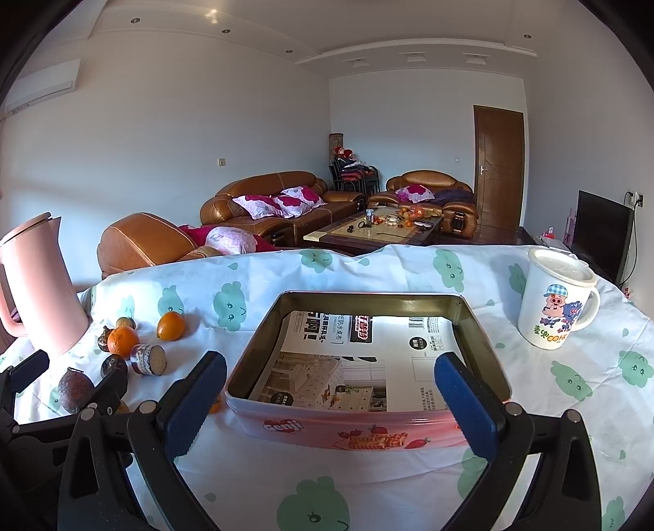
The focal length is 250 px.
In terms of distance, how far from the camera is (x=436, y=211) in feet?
7.333

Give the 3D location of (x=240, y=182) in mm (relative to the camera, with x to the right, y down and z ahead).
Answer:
(-998, -1114, 2545)

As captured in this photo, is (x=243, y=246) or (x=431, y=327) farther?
(x=243, y=246)

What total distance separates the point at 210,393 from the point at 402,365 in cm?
18.4

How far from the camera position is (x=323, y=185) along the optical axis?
12.249ft

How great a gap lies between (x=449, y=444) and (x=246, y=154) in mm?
3292

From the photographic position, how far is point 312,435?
0.478ft

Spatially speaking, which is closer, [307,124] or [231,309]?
[231,309]

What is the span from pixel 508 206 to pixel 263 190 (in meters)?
3.826

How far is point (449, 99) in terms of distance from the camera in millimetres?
2982

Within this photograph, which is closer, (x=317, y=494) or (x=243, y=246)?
(x=317, y=494)

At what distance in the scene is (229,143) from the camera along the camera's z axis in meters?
2.453

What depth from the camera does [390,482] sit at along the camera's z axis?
0.403ft

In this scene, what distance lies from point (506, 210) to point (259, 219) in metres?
3.854

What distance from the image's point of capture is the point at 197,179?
2.239m

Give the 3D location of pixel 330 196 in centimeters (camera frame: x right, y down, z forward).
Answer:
(1.5, -122.3, 346.7)

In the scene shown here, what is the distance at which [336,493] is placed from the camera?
118 mm
